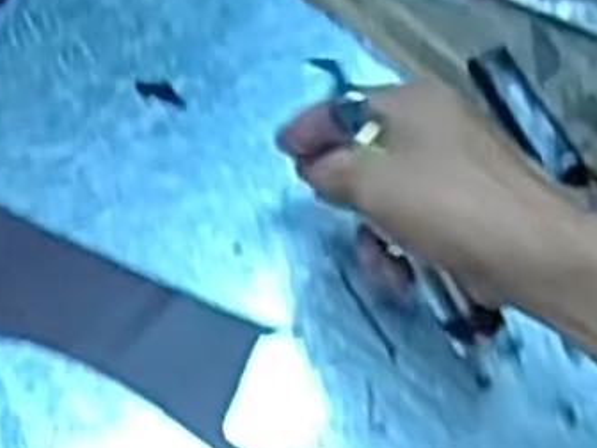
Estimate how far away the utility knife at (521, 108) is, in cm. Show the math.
Edge pixels: (479, 54), (577, 187)
Real size parallel to the image plane: about 8.5 cm
Size in the image = sqrt((577 - 479)^2 + (187 - 54)^2) = 165 px
Focal length: about 1330 px
Distance = focal length * real size / size in the image = 1330 * 8.5 / 165 = 68.5 cm
